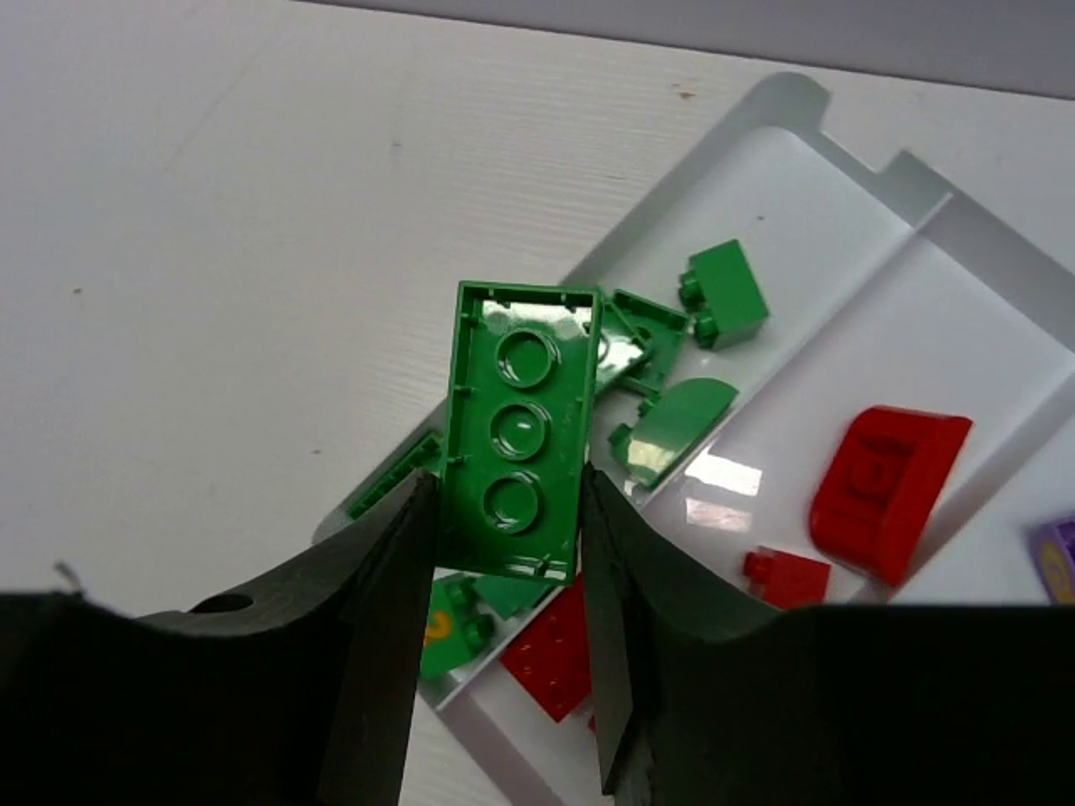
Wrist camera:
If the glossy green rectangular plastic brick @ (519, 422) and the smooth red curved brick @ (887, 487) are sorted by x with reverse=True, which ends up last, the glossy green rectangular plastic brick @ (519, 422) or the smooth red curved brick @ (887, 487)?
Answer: The glossy green rectangular plastic brick
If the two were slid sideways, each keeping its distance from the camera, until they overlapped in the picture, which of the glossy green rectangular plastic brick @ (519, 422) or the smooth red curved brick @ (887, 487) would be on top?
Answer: The glossy green rectangular plastic brick
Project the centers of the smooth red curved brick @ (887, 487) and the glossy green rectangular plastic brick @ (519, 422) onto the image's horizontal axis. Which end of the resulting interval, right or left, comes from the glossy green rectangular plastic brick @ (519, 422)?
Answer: Left
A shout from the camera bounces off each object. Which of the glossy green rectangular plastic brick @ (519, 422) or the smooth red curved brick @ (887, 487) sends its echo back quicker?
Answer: The glossy green rectangular plastic brick
